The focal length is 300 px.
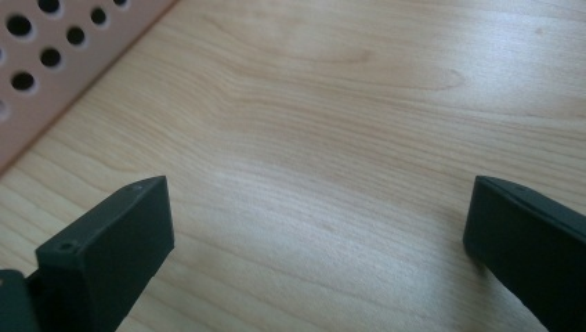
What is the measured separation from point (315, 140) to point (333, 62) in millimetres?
44

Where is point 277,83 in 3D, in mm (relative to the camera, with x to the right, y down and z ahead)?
(-7, -38, 139)

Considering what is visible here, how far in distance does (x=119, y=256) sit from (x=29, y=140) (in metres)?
0.111

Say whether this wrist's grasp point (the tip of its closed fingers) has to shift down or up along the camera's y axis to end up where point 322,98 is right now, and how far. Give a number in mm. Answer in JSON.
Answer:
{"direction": "up", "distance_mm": 36}

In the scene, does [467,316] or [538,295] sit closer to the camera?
[538,295]

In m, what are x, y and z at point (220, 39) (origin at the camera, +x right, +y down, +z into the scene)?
(-0.038, -0.067, 0.159)

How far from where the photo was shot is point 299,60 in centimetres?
14.5

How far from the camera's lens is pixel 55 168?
5.13 inches

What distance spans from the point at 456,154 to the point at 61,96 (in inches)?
6.76

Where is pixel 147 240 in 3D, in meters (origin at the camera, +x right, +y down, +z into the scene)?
(-0.035, 0.018, 0.073)

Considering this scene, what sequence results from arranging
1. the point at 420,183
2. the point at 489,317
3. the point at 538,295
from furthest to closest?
the point at 420,183, the point at 489,317, the point at 538,295

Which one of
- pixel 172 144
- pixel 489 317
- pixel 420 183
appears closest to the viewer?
pixel 489 317

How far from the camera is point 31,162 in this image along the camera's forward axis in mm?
133

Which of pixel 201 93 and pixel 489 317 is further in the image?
pixel 201 93

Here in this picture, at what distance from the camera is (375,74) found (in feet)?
0.441

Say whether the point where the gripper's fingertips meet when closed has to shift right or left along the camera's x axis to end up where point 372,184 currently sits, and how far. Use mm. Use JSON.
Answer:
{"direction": "right", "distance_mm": 20}

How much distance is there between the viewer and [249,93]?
138 millimetres

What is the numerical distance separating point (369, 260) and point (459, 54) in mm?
102

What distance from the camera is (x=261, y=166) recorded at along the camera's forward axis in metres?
0.118

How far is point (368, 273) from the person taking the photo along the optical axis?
0.094 m

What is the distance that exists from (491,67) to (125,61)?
0.178 meters

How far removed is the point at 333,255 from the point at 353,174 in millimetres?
30

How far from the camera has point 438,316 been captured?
0.086 metres

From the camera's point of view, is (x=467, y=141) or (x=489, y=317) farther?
(x=467, y=141)

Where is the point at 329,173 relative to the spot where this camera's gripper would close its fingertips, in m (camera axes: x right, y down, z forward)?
(0.005, -0.004, 0.001)

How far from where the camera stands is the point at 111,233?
0.198 feet

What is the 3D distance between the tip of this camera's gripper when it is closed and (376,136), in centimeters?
3.1
